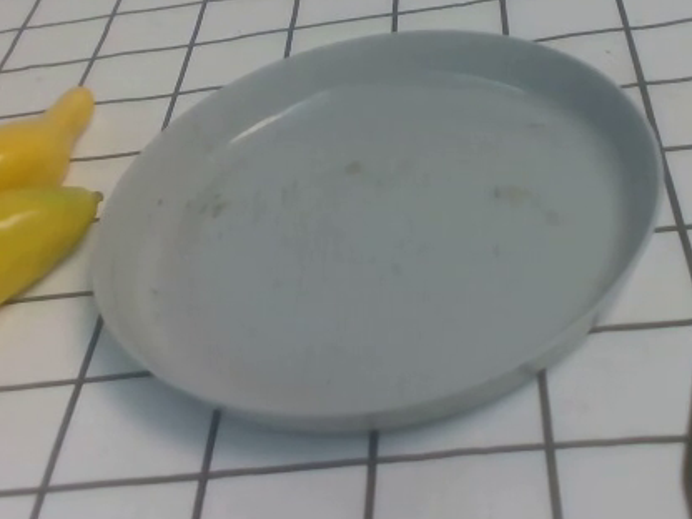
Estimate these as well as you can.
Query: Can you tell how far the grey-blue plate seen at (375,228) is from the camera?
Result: approximately 35.8 cm
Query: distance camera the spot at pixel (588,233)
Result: approximately 33.1 cm
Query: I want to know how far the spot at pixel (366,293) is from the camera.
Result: approximately 33.5 cm
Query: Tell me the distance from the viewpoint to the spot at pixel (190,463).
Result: approximately 30.4 cm
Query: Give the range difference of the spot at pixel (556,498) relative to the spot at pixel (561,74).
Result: approximately -11.1 cm
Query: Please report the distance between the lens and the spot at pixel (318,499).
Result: approximately 28.5 cm
